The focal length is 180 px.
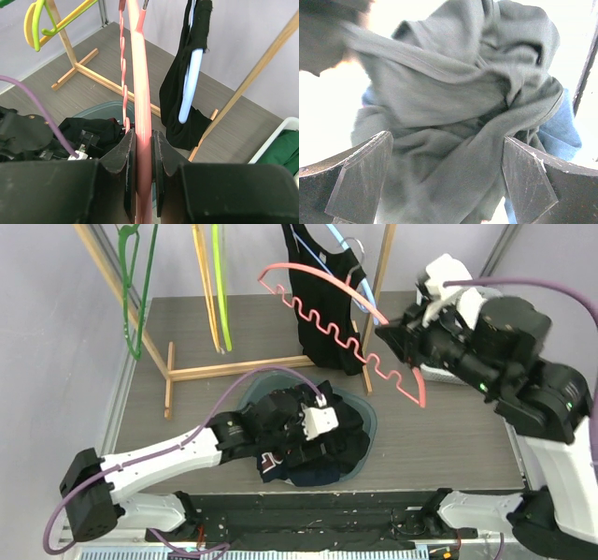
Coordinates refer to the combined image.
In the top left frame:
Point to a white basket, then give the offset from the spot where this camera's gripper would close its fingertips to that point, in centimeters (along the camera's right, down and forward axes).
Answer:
(280, 135), offset (44.7, 6.3, 46.8)

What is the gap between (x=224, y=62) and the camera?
0.72m

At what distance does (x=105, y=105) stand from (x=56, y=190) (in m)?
0.61

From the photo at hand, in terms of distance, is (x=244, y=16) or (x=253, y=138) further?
(x=253, y=138)

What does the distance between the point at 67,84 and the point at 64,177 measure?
806mm

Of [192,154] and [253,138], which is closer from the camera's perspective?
[192,154]

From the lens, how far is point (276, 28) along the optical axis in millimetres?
531

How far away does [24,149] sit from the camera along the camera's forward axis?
0.883ft

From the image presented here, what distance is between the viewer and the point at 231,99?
1.402 feet

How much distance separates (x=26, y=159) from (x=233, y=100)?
17.02 inches

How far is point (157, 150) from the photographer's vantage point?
9.8cm

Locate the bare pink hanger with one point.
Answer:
(140, 70)

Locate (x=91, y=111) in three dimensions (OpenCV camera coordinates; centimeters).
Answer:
(-19.7, -0.2, 61.2)

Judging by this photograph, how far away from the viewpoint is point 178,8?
69.0 centimetres

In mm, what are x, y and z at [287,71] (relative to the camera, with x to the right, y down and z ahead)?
(449, -132, 593)

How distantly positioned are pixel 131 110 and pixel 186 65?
0.39m

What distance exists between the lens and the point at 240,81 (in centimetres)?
73.3

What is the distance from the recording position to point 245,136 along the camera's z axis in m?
0.68

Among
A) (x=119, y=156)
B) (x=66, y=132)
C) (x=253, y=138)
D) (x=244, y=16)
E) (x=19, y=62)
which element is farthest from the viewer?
(x=19, y=62)
